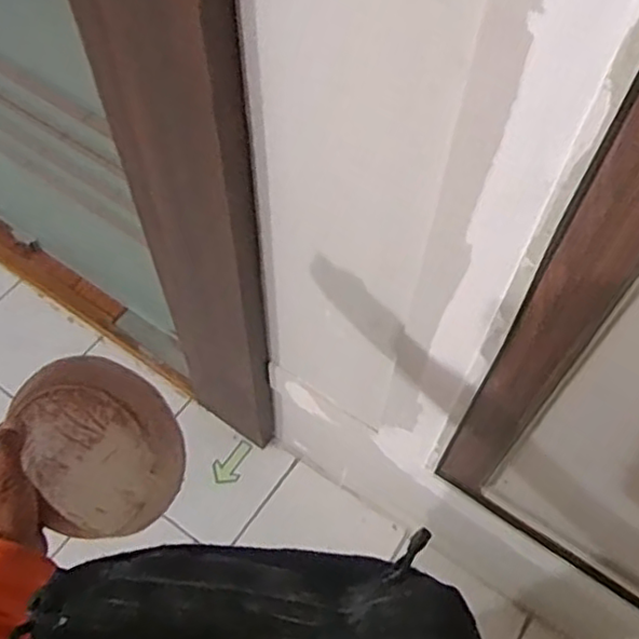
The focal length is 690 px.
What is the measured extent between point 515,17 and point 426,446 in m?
0.75

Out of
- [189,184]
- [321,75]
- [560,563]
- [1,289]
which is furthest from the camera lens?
[1,289]

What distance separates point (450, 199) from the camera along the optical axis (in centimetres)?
67.5

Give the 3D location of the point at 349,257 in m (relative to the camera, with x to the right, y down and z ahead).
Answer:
(0.038, -0.080, 0.889)

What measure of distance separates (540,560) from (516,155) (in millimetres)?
1053

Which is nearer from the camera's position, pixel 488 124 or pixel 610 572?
pixel 488 124

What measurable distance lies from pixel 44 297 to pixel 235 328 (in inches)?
32.83

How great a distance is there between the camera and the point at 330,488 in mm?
1596

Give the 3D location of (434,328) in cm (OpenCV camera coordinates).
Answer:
(14.4, 1.1, 86.4)

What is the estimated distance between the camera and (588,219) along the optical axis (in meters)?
0.60

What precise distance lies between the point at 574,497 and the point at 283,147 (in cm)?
66.1

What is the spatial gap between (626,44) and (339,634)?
0.41m

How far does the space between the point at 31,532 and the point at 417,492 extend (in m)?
1.08

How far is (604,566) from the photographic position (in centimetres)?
108.0

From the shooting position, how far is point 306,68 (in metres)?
0.68

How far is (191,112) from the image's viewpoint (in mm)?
804

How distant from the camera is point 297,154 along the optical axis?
0.81 metres

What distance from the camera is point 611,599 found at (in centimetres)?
132.5

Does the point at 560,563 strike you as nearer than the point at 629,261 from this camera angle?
No

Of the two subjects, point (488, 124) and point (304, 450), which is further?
point (304, 450)

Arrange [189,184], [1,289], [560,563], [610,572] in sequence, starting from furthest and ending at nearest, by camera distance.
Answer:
1. [1,289]
2. [560,563]
3. [610,572]
4. [189,184]

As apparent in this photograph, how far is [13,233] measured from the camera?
189.1 cm

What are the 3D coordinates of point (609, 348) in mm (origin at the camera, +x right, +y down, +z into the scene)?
(292, 29, 700)
